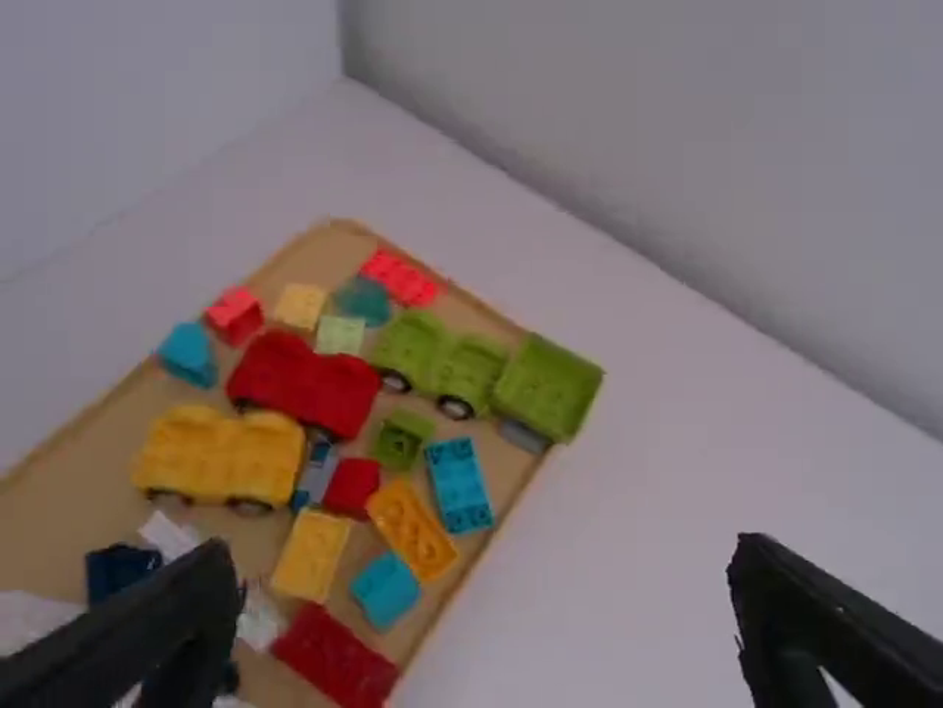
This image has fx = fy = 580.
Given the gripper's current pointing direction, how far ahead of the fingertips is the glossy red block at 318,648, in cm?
About 14.4cm.
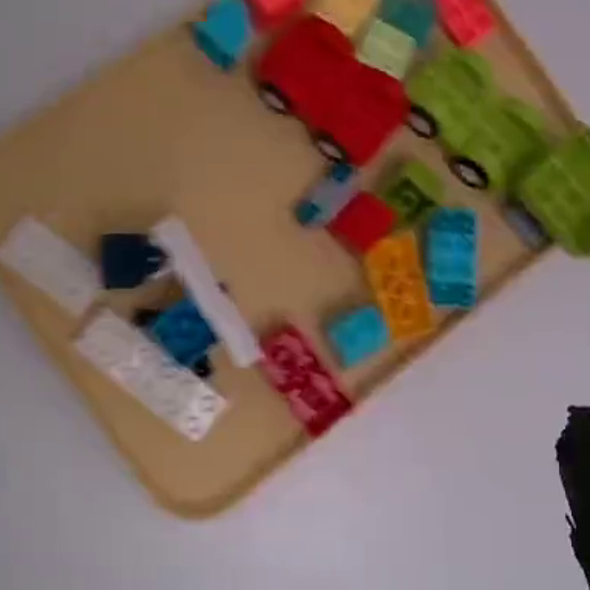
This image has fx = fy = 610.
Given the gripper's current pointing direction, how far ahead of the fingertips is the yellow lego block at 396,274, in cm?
About 26.0cm.
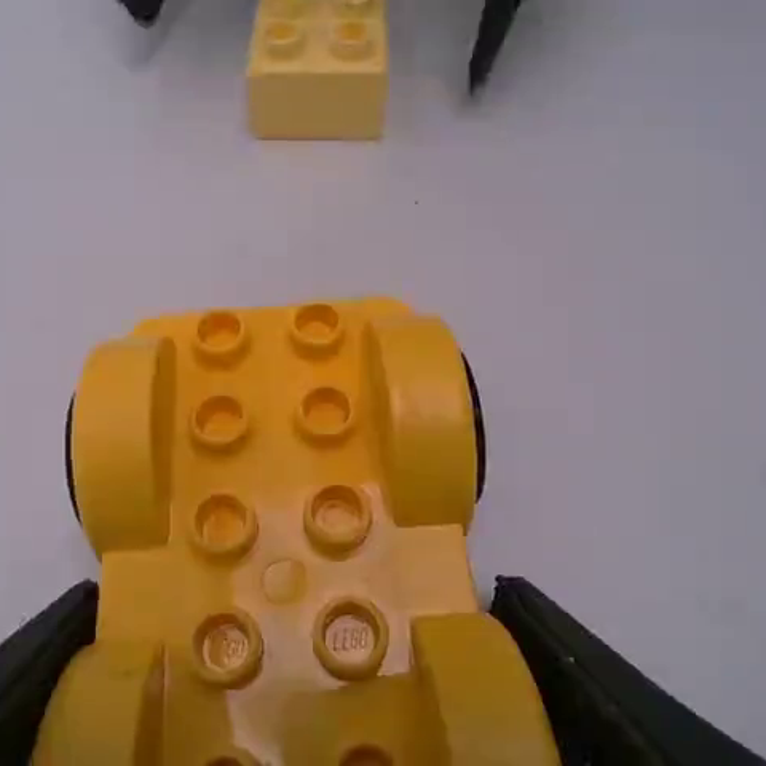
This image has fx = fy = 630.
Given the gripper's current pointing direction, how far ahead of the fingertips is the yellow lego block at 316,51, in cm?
About 9.4cm.
